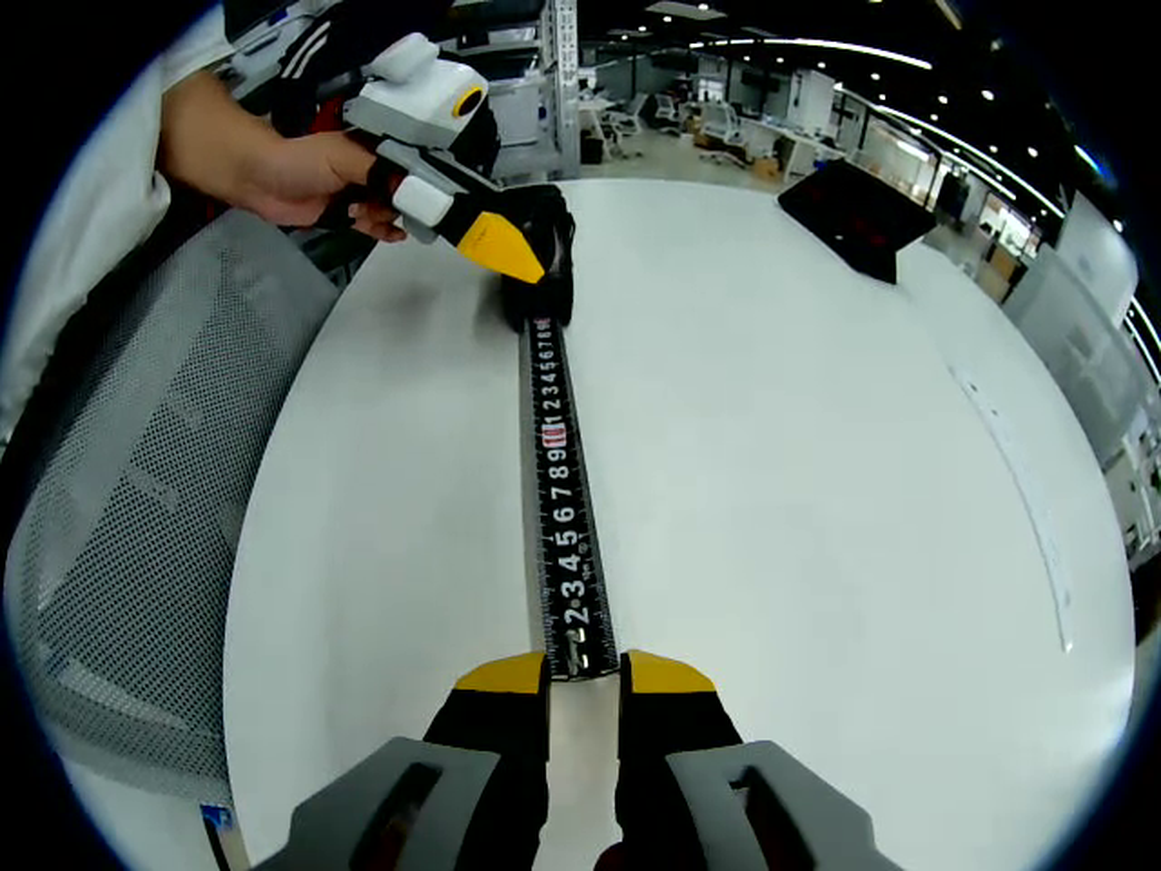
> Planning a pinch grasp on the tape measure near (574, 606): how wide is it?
Close to 2.3cm.
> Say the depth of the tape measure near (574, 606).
Roughly 12.1cm from the viewpoint.
